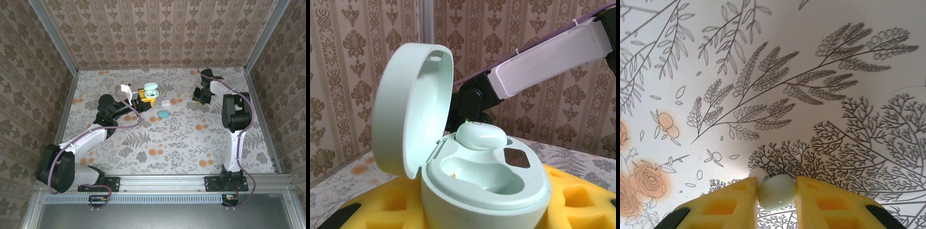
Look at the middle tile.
- the seated earbud @ x=479, y=136 length estimate (cm): 2
